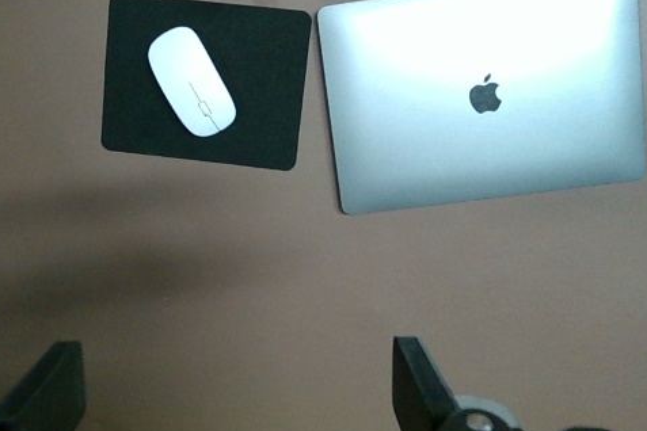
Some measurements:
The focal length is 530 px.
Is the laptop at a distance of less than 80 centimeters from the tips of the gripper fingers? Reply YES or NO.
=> YES
